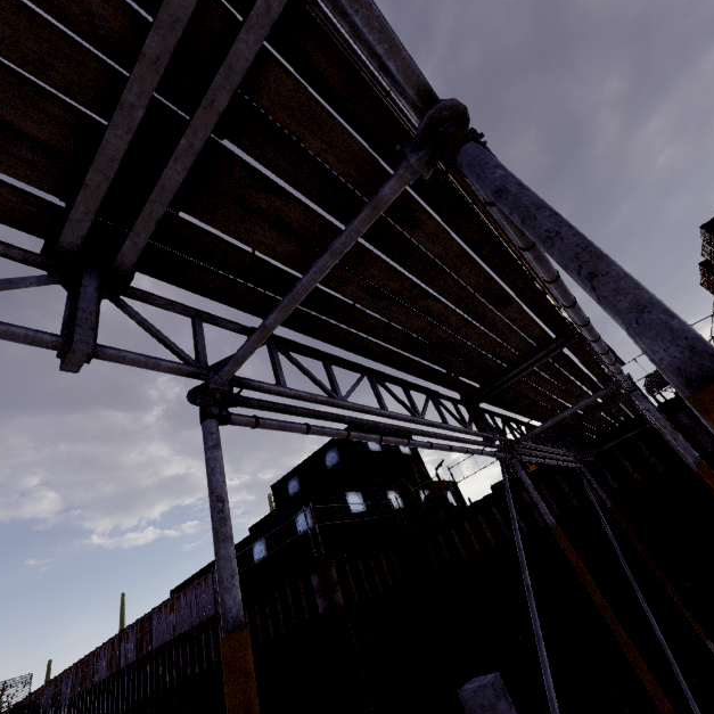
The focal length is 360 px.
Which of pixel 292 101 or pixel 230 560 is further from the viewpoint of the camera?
pixel 292 101

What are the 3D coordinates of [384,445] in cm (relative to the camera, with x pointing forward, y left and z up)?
(1719, -129, -420)

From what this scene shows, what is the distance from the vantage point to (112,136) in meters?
1.31

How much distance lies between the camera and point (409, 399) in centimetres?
332

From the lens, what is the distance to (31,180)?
137 centimetres

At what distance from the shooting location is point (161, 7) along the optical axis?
1.11 meters

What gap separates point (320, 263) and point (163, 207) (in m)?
0.76

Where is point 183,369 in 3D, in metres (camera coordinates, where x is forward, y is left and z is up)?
(1.69, 0.80, -0.06)

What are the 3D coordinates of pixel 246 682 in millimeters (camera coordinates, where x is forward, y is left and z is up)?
(1139, 348, -1027)

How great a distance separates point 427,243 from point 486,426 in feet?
9.05

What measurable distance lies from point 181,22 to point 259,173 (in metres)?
0.56

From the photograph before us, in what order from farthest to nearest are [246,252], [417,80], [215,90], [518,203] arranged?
[246,252] → [215,90] → [417,80] → [518,203]

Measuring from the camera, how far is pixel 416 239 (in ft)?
7.21

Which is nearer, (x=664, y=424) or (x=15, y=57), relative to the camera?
(x=15, y=57)

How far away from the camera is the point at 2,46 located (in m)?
1.10

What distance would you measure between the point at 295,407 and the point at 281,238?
0.96 metres

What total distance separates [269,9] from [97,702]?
2329 cm

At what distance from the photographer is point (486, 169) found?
3.18 ft

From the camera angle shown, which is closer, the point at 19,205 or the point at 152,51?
the point at 152,51

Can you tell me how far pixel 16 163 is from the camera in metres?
1.32

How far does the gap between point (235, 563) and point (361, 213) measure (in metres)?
1.37

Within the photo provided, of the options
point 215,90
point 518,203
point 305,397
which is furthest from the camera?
point 305,397

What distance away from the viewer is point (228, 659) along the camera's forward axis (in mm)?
1167
